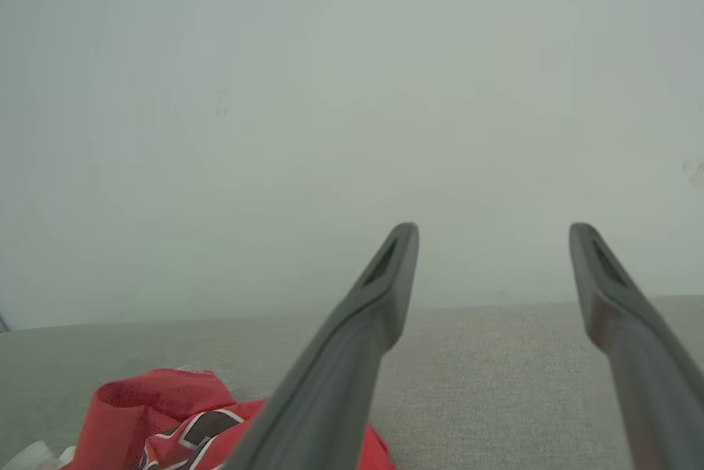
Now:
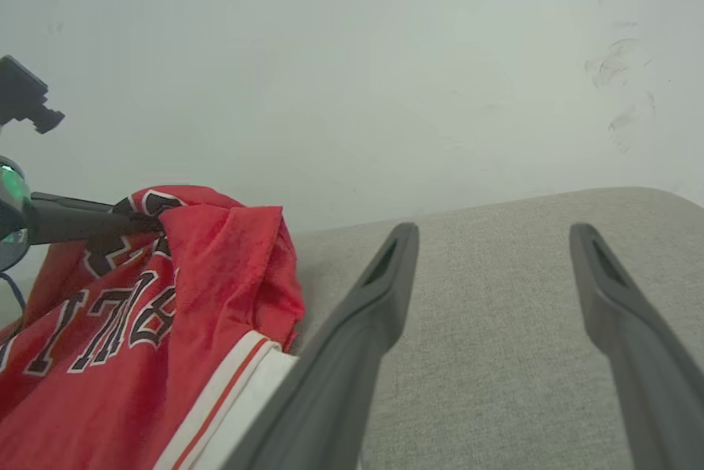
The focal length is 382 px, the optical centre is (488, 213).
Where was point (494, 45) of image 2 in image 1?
[591, 144]
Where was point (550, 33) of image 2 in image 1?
[648, 135]
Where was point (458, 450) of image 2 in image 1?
out of view
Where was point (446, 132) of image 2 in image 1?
[537, 221]
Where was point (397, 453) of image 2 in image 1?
out of view
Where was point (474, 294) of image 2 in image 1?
[570, 412]
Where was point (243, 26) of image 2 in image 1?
[371, 120]
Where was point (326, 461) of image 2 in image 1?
on the gripper
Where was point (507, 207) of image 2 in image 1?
hidden
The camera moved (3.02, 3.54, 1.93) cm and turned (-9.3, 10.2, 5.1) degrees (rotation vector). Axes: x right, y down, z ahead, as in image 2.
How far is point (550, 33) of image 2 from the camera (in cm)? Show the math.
In image 1: (648, 135)
Lens distortion: small
With the camera's turn undone = (648, 135) rotated by (9.3, -10.2, -5.1) degrees = (568, 63)
Disparity in y = 63 − 33 = 30 px
Pixels from centre = 63 − 213 = -150 px
Depth = (focal length × move down − pixels from centre × move ahead) / disparity = (382 × 3.54 − (-150) × 1.93) / 30 = (1352.28 − (-289.5)) / 30 = 1641.78 / 30 = 54.7 cm
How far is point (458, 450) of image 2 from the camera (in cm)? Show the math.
In image 1: out of view, so can't triangulate
Depth ≈ 19.2 cm
